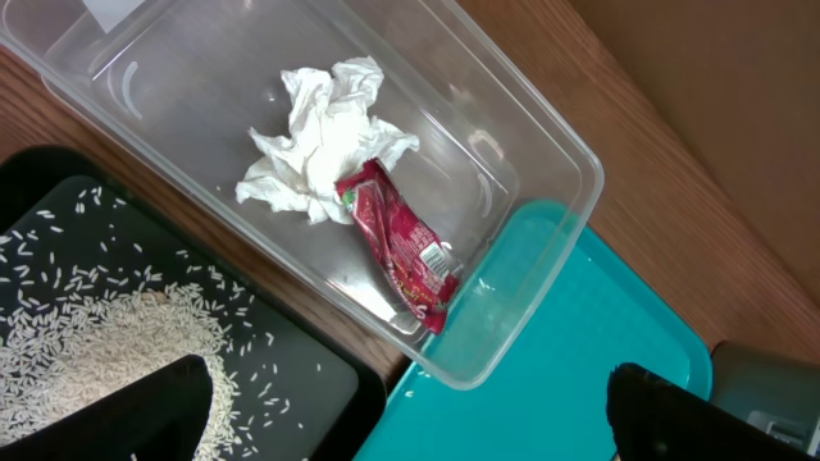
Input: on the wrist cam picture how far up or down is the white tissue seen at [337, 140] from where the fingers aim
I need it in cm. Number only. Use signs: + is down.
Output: -0.6
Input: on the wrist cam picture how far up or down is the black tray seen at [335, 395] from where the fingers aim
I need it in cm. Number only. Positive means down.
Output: 17.9
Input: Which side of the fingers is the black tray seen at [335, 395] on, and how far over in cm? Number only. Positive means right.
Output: -5.8
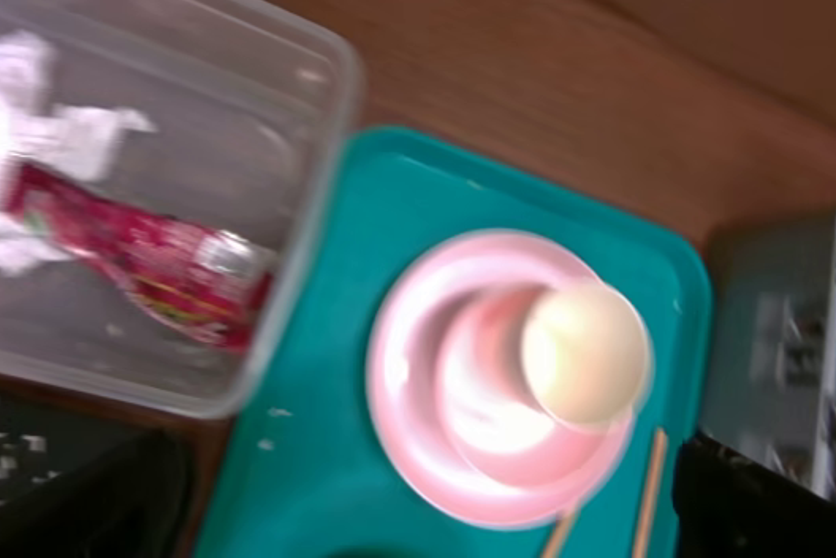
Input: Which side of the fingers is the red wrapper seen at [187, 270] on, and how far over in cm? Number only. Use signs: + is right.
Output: -13.5
